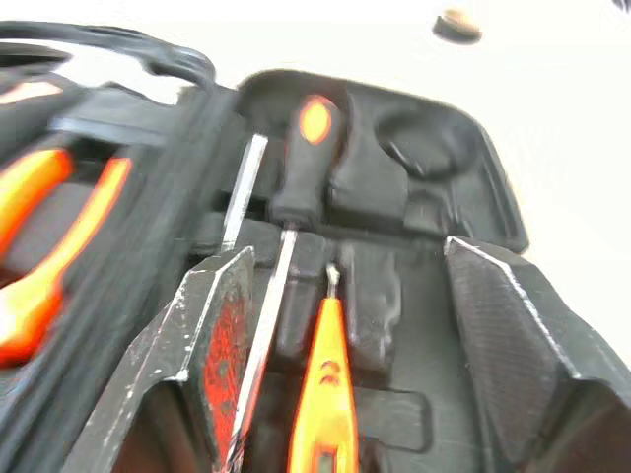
Question: Report the depth value at the slim orange tester at pixel (324, 395). Give it in cm. Answer in JSON.
Answer: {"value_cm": 10.5}

Question: So how far is point (436, 450) from the slim orange tester at pixel (324, 395)? Give it in cm. Answer in JSON.
Answer: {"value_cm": 4.4}

Question: Distance of point (262, 255) from the lens? Give it in cm. Answer in JSON.
Answer: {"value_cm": 14.3}

Question: Quick one: depth of point (488, 211)? Give it in cm. Answer in JSON.
Answer: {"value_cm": 17.3}

Question: Compare point (436, 450) with point (98, 197): which one is closer to the camera? Answer in JSON.
Answer: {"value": "point (436, 450)"}

